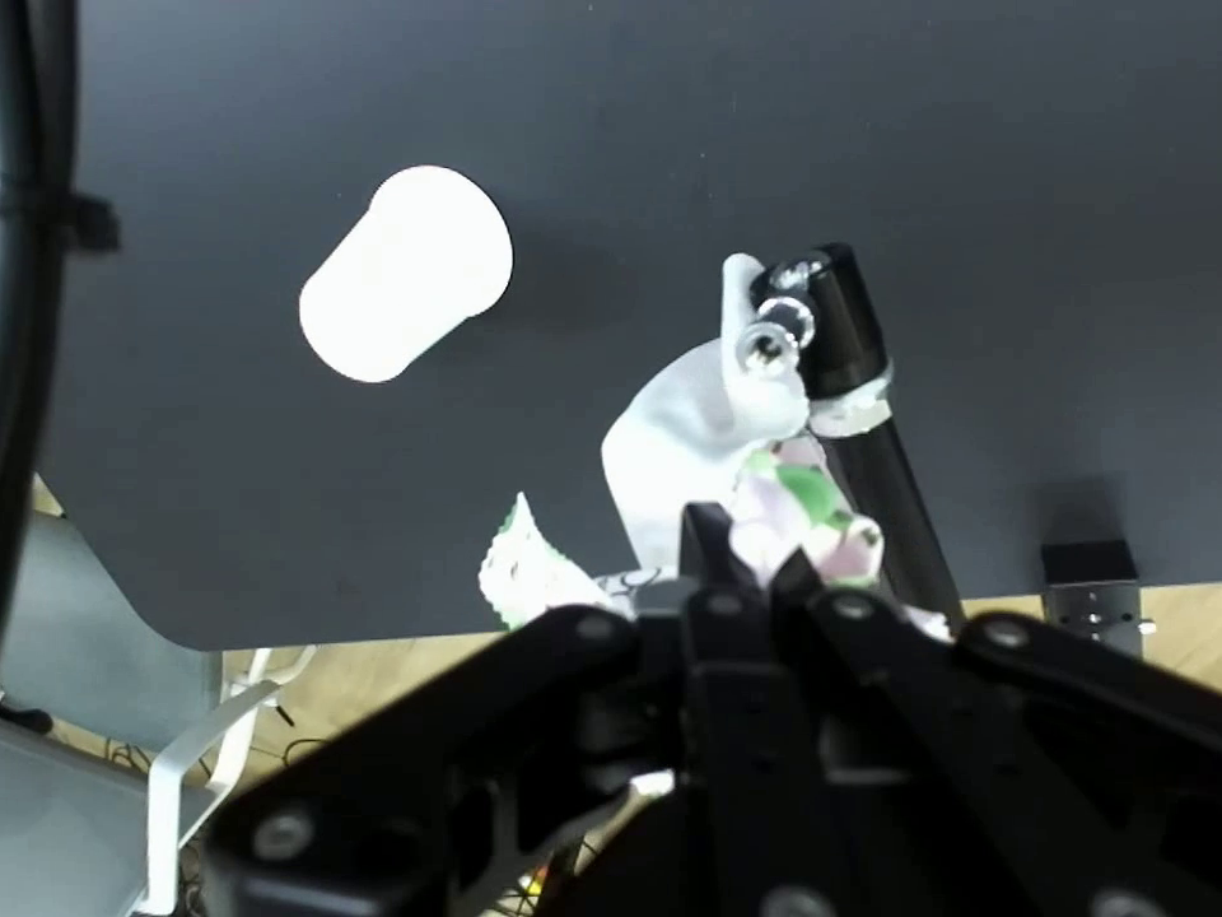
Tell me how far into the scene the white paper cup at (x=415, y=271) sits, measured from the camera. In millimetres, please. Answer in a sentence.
The camera sees the white paper cup at (x=415, y=271) at a depth of 472 millimetres.
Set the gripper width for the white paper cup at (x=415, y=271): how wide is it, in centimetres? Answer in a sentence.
For the white paper cup at (x=415, y=271), the width is 7.3 centimetres.
